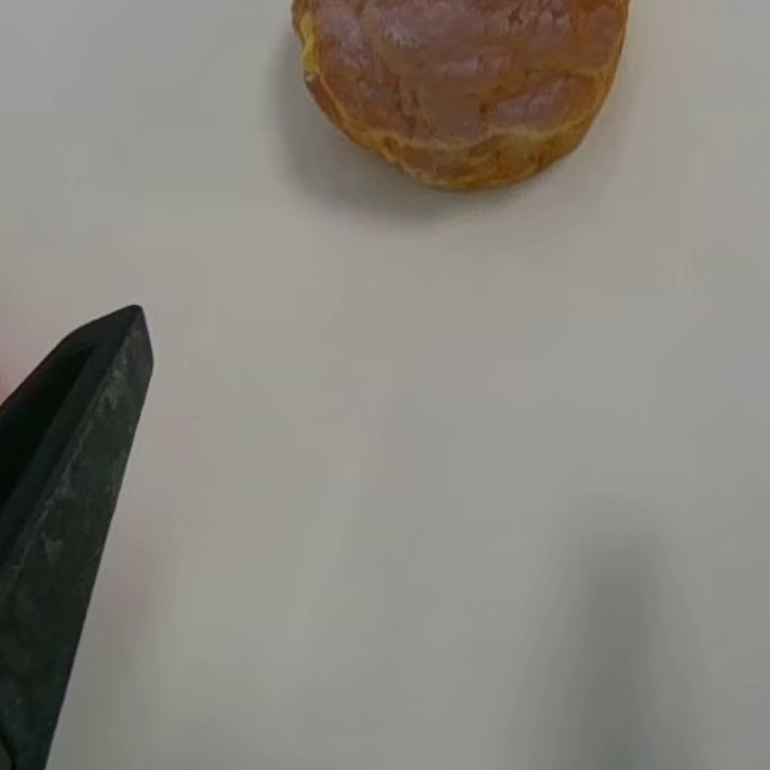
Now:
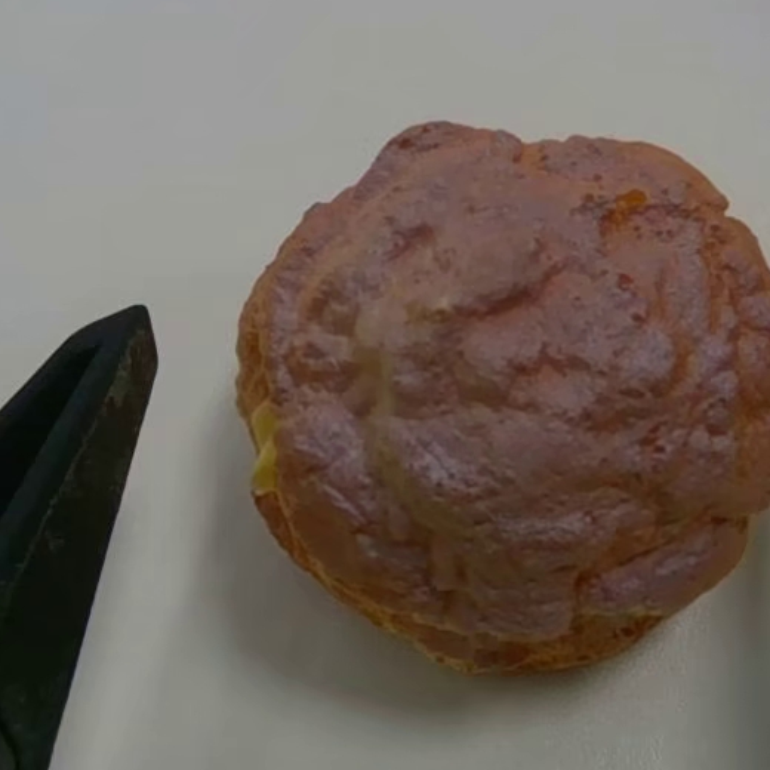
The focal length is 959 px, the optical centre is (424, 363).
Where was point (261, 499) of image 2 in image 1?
[309, 82]
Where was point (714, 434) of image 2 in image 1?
[556, 16]
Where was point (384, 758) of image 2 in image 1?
[387, 242]
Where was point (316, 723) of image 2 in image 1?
[347, 224]
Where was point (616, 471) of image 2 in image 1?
[495, 35]
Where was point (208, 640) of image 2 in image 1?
[281, 181]
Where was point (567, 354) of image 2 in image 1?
out of view
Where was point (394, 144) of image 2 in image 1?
out of view
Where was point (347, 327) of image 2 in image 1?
out of view
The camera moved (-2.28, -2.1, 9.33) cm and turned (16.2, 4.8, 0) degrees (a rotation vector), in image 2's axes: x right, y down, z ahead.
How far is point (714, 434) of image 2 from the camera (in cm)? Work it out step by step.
In image 1: (556, 16)
Lens distortion: small
Corrected for the turn = (556, 16) rotated by (-16.2, -4.8, 0) degrees = (469, 303)
Parallax in x = 469 - 714 = -245 px
Pixels from centre = 469 - 424 = 45 px
Depth = (focal length × move right - pixels from centre × move ahead) / parallax = (959 × (-2.28) - 45 × 9.33) / (-245) = (-2186.52 - 419.85) / (-245) = -2606.37 / (-245) = 10.6 cm
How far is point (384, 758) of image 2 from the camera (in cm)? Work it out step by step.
In image 1: (387, 242)
Lens distortion: small
Corrected for the turn = (387, 242) rotated by (-16.2, -4.8, 0) degrees = (305, 515)
Parallax in y = 515 - 758 = -243 px
Pixels from centre = 515 - 363 = 152 px
Depth = (focal length × move down - pixels from centre × move ahead) / parallax = (959 × (-2.1) - 152 × 9.33) / (-243) = (-2013.9 - 1418.16) / (-243) = -3432.06 / (-243) = 14.1 cm
